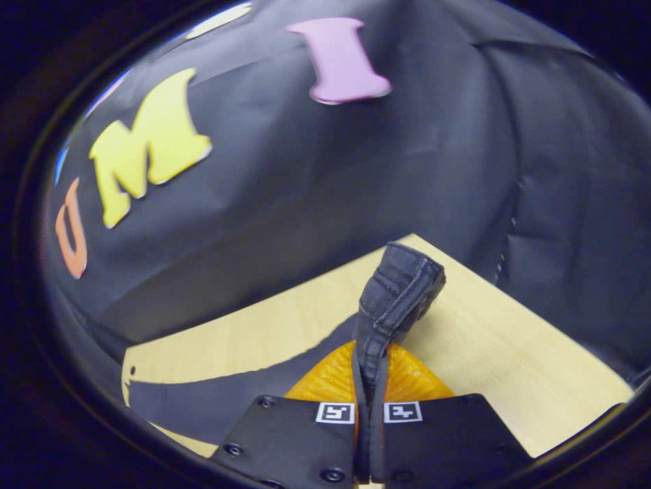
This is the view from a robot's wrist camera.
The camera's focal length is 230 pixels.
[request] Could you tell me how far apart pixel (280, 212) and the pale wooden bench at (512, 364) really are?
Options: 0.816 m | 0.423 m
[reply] 0.423 m
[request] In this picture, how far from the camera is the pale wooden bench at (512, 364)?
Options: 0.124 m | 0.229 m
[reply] 0.124 m
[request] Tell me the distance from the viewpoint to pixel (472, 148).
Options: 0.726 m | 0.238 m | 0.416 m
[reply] 0.416 m
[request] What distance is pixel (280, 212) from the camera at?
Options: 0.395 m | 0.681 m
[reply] 0.395 m
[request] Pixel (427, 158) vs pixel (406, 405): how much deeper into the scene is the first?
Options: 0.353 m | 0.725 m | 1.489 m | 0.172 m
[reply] 0.353 m
